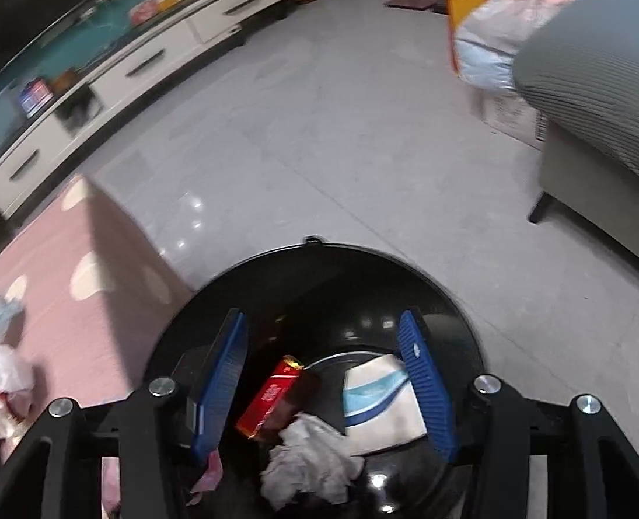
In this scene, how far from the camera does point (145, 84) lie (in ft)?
5.014

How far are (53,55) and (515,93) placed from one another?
6.913 feet

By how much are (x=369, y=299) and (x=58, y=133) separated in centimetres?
185.9

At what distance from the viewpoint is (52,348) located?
288 mm

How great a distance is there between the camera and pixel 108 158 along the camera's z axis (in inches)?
57.68

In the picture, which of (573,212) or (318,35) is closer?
(573,212)

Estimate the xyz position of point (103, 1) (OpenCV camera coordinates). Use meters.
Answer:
(-1.185, -1.341, 1.288)

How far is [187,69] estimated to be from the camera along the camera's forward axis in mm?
1671

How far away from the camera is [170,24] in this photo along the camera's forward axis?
141.3 cm

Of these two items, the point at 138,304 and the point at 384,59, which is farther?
the point at 384,59

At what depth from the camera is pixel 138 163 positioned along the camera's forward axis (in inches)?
51.63

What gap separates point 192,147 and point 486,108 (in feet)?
3.283

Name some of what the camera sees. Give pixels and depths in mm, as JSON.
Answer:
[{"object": "crumpled white tissue", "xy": [308, 466], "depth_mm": 295}, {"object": "white TV cabinet", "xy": [145, 63], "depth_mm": 1457}, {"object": "red wrapper", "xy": [270, 401], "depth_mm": 317}, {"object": "grey tiled floor", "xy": [331, 110], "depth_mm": 1070}]

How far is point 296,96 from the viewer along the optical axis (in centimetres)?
119.0

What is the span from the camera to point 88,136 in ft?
4.919

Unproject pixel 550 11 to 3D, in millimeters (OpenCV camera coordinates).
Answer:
(454, -471, 464)

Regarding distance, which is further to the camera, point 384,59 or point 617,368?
point 384,59

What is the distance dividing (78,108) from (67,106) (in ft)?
0.206
